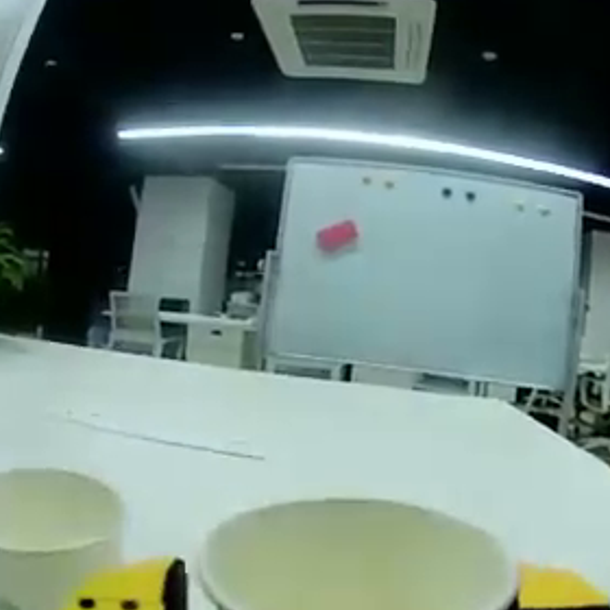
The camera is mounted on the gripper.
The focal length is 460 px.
(1) Thinking about the whiteboard at pixel (458,279), would the paper cup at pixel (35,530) need to go farther away from the camera or closer to the camera to end up in the same spot?
Solution: Farther
(2) To reach the paper cup, does the whiteboard at pixel (458,279) need to go left or right, judging by the image?
Solution: Left
(3) Is the whiteboard at pixel (458,279) too wide to fit between gripper fingers opened all the way to 1000 mm?
Solution: No
(4) Which direction on screen, down or up, brings the paper cup to the whiteboard at pixel (458,279)?
Solution: Up
